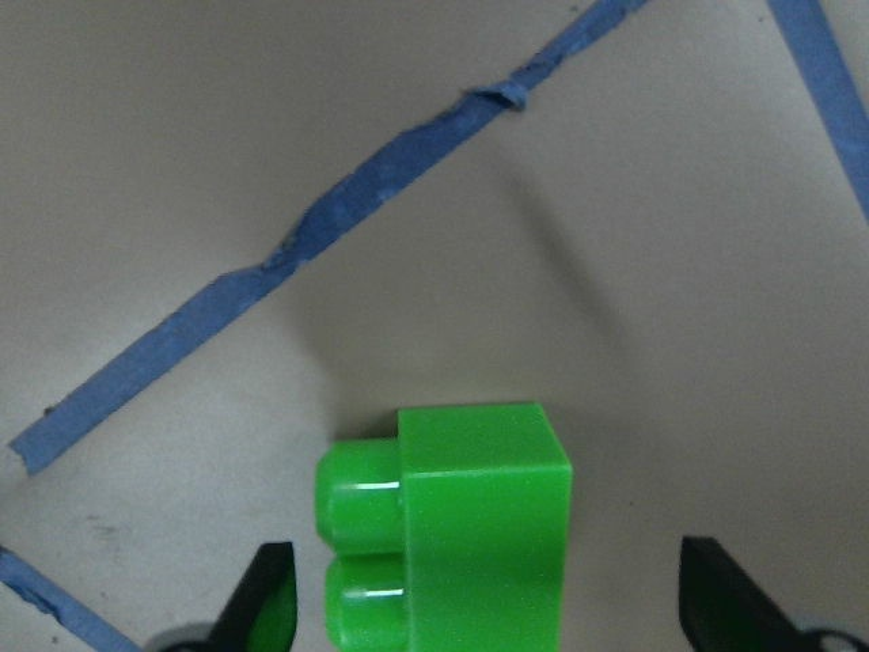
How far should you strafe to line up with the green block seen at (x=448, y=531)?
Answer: 0.010m to the left
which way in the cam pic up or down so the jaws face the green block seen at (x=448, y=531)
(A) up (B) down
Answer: (A)
